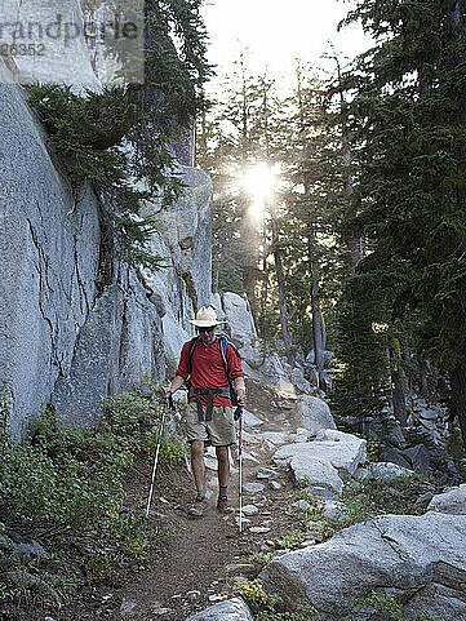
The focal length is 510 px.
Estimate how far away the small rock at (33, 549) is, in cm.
474.2
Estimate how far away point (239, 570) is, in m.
5.588
